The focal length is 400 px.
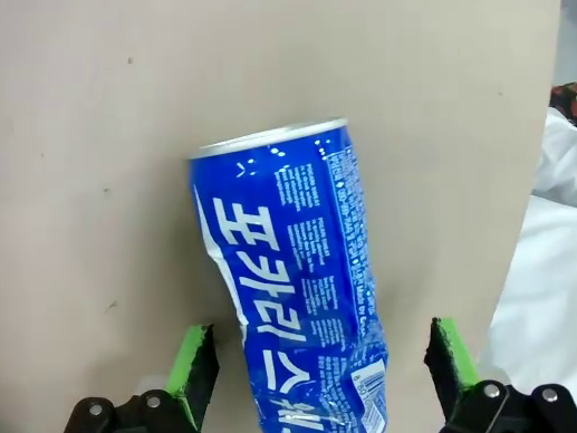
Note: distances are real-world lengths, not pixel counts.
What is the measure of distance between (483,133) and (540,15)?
91mm

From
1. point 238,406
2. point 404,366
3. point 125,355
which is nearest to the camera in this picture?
point 125,355

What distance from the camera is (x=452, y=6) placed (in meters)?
0.161

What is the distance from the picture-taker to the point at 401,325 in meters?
0.189

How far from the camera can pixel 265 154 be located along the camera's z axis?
0.099 m

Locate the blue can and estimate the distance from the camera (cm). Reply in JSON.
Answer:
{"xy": [298, 286], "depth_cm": 11.1}

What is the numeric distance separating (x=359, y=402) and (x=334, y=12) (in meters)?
0.146

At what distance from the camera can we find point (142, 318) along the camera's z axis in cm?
14.6

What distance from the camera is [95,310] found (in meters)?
0.139

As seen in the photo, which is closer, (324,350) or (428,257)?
(324,350)

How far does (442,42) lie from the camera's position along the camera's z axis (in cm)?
16.3

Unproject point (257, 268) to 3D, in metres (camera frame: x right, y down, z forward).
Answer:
(-0.009, 0.014, 0.111)

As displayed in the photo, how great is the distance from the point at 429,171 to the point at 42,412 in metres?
0.206

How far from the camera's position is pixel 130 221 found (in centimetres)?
13.8

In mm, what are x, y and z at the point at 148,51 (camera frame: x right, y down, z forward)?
(-49, -57, 127)

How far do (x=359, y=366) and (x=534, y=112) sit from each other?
17.2 centimetres

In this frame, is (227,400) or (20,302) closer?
(20,302)

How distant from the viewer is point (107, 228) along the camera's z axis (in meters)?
0.135
